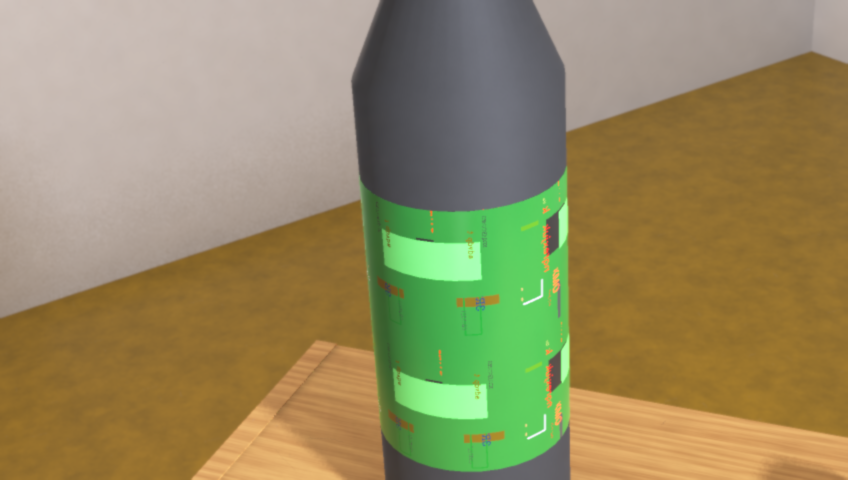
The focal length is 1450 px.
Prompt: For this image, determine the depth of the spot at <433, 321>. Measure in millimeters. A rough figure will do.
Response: 522

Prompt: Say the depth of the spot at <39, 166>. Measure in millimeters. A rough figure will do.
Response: 3534

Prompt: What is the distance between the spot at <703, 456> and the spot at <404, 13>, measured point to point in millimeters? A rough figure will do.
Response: 246

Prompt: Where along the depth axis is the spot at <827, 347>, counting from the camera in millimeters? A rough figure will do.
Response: 3289

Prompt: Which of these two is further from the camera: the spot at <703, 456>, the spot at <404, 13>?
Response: spot at <703, 456>

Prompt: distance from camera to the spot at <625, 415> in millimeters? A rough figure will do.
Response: 646

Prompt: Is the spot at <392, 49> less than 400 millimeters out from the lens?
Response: Nope

